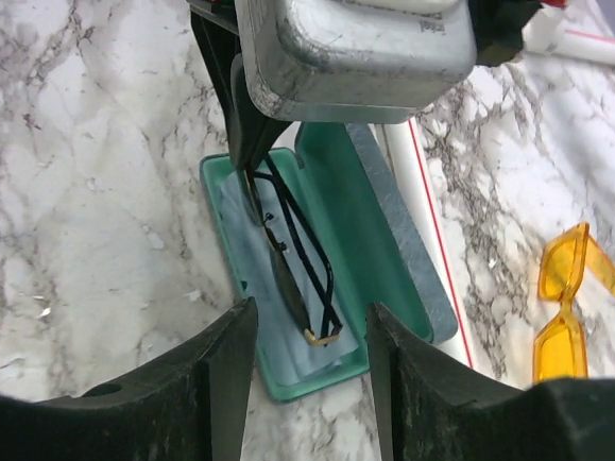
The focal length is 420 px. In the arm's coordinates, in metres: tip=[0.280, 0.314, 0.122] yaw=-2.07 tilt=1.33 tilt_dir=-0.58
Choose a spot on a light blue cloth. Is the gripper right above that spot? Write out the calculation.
Light blue cloth: at (293, 361)
Where the gripper would land: (262, 365)
Error right in the picture ~ 0.018 m
Error up in the picture ~ 0.004 m
Picture right, in the arm's axes = (cos(yaw), sin(yaw)) = (cos(-2.07), sin(-2.07)) = (-0.479, -0.878)
Picture up, in the arm's axes = (-sin(yaw), cos(yaw)) = (0.878, -0.479)
Move = error right * picture right + error up * picture up = 0.018 * (-0.479, -0.878) + 0.004 * (0.878, -0.479) = (-0.005, -0.018) m
New position = tip + move = (0.280, 0.314) + (-0.005, -0.018) = (0.275, 0.296) m
Distance to move = sqrt((-0.005)**2 + (-0.018)**2) = 0.019 m
Lined up (within 0.02 m)? 0.019 < 0.02, so yes
